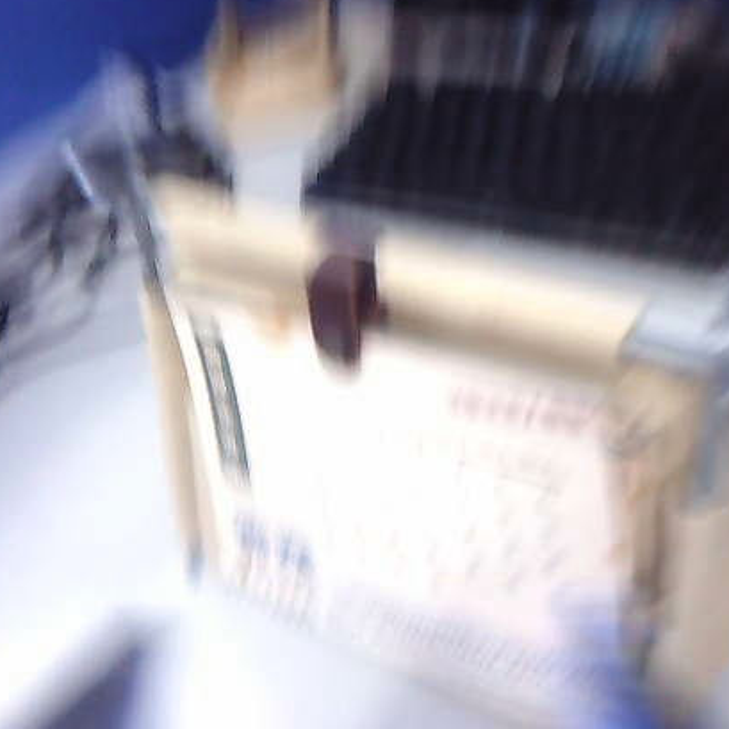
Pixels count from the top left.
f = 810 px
How much further along its pointing direction must the tool tip go to reach the level of the page seen at (x=437, y=516) (inches)?
4.1 inches
